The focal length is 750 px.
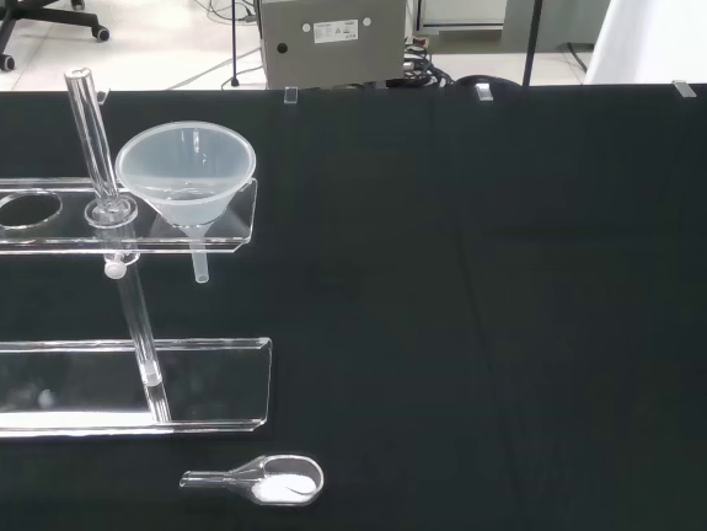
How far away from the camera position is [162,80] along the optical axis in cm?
219.1

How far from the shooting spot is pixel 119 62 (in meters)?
2.278

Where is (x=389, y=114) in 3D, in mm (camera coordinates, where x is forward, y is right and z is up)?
(997, 47, 200)

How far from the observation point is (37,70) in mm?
2219

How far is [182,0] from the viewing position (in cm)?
265.2

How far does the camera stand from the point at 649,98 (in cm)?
104.6

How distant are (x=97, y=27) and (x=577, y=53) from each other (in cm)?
147.9

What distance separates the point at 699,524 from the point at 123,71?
2063 millimetres

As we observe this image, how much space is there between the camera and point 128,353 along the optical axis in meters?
0.664

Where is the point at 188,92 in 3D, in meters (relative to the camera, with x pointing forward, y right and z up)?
(1.033, -0.227, 0.238)

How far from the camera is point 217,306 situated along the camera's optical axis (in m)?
0.712

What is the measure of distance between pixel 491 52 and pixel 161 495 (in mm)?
2077

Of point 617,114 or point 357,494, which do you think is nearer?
point 357,494

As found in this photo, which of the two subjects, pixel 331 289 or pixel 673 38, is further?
pixel 673 38

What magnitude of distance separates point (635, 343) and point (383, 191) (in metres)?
0.323

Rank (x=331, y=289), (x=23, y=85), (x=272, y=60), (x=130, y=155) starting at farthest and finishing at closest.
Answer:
(x=23, y=85) → (x=272, y=60) → (x=331, y=289) → (x=130, y=155)

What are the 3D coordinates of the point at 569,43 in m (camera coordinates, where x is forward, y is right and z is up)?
(2.275, 0.647, 0.666)

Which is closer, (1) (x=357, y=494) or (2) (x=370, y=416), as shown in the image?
(1) (x=357, y=494)

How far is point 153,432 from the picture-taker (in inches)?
23.64

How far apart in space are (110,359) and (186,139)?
0.776ft

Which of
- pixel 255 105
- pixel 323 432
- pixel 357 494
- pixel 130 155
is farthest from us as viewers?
pixel 255 105

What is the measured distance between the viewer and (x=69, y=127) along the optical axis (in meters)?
0.955

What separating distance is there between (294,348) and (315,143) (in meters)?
0.351
